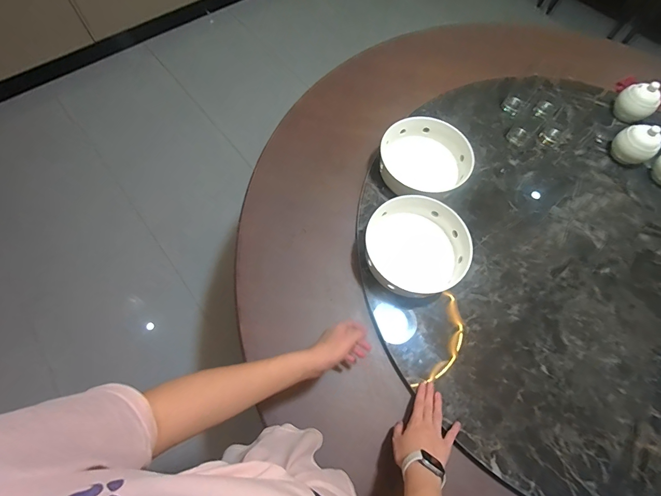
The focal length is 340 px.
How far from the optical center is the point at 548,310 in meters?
0.79

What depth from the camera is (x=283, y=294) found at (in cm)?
79.1

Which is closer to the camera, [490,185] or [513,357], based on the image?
[513,357]

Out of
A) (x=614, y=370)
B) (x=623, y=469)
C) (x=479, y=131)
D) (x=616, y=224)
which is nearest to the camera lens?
(x=623, y=469)

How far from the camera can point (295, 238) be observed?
865 mm

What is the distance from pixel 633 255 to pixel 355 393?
78.0cm

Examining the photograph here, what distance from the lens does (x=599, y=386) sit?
0.73 m

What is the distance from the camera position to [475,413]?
0.68 m

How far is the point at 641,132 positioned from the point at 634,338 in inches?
21.84

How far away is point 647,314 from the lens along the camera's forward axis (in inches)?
31.73

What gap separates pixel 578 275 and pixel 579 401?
0.997 feet

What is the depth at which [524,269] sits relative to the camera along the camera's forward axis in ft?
2.69

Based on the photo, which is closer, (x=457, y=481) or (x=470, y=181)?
(x=457, y=481)

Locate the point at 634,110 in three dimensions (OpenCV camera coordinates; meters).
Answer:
(0.903, -0.409, 1.011)

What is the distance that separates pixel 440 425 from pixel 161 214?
139.2 centimetres

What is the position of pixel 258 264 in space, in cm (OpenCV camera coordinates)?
(-17.3, 3.9, 81.4)

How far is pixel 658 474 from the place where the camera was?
0.68 meters

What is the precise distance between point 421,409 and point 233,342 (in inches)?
16.30

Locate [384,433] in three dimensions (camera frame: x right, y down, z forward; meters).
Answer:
(0.108, 0.371, 0.679)

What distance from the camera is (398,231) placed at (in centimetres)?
80.9

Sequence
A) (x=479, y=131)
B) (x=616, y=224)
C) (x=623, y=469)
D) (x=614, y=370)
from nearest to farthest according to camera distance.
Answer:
1. (x=623, y=469)
2. (x=614, y=370)
3. (x=616, y=224)
4. (x=479, y=131)

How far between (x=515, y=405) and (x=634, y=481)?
0.25m
